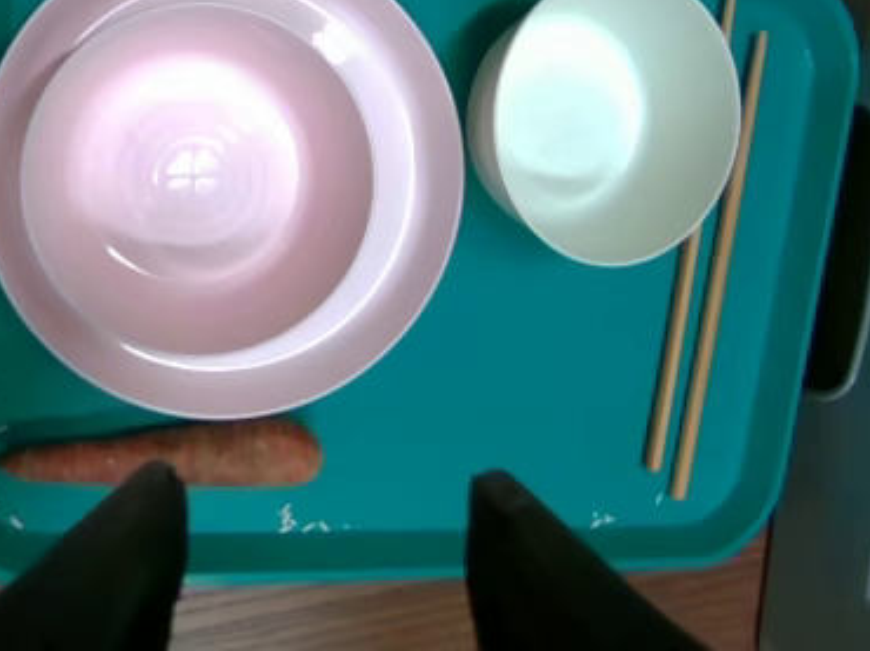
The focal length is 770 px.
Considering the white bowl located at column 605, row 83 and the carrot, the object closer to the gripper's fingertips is the carrot.
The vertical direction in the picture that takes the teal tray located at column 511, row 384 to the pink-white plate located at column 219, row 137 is up.
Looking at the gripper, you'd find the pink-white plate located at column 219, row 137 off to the left in this shot.
